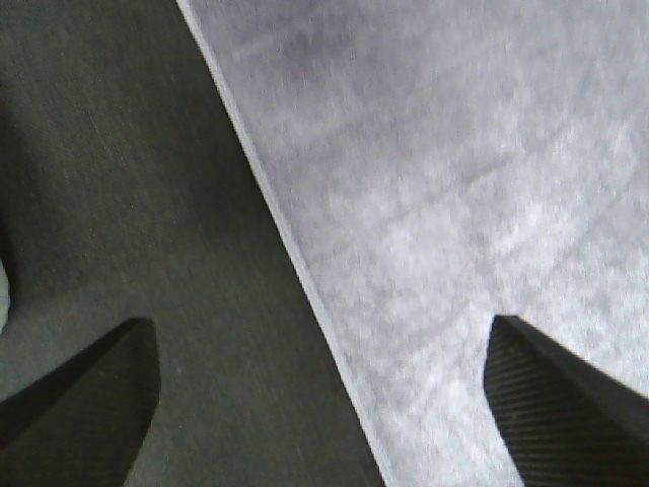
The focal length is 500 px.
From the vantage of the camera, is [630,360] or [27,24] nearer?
[27,24]

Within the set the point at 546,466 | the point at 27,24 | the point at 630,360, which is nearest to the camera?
the point at 546,466

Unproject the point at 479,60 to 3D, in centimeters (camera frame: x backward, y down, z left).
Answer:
(-25.9, -8.3, -8.1)

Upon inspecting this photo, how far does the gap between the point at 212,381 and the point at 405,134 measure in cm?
17.1

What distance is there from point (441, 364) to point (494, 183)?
10.6 centimetres

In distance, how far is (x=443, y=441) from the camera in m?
0.29

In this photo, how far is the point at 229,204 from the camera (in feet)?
0.86

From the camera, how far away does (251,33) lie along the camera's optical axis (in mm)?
249

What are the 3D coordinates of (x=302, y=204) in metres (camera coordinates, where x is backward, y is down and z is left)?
(-0.265, -0.009, 0.011)

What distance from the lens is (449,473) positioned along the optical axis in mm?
298

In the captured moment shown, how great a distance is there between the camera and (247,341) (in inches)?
10.87

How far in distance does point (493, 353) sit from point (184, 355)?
0.20m

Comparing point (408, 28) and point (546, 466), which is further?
point (408, 28)

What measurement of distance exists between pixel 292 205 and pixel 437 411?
14.6cm

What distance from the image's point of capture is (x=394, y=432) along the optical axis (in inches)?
11.47

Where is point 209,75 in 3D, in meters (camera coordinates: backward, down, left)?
(-0.251, -0.073, 0.056)

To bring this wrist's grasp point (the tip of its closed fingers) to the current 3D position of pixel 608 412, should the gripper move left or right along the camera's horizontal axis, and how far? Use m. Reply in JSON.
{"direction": "right", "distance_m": 0.044}

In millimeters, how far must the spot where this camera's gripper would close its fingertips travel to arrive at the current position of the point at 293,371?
169

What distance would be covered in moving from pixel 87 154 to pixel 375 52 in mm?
154

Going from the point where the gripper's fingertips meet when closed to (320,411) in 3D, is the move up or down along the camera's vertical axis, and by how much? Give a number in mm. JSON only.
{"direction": "down", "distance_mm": 76}

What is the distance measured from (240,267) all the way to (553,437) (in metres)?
0.20

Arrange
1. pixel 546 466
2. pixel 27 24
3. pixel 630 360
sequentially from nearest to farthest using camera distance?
pixel 546 466, pixel 27 24, pixel 630 360

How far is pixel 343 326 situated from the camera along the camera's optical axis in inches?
10.97

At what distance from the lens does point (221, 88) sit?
0.25 meters

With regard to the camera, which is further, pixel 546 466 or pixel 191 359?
pixel 191 359

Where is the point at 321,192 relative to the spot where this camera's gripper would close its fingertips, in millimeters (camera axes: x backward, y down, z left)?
(-144, -47, 0)

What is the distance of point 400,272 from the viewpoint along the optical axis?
276 millimetres
